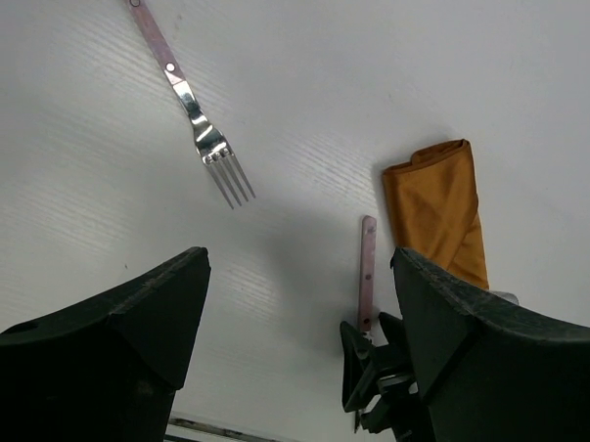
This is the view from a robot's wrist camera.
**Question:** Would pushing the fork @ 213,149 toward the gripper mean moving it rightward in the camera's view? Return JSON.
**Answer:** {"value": "yes"}

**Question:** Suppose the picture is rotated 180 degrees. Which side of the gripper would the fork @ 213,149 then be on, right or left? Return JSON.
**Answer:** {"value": "right"}

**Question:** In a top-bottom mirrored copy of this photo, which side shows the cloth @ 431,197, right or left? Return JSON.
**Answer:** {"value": "right"}

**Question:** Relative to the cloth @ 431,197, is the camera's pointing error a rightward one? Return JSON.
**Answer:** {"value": "no"}

